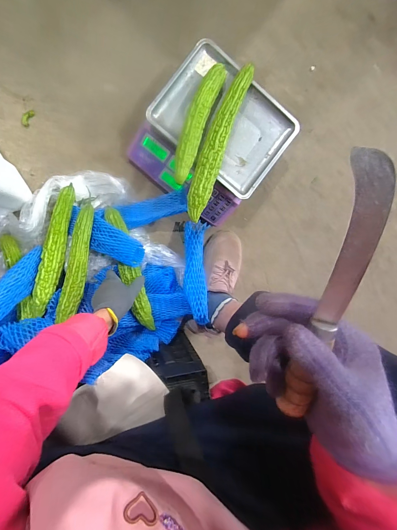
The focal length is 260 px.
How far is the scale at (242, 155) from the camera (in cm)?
57.7
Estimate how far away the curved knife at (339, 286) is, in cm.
17.6
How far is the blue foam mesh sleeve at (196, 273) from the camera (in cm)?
58.3
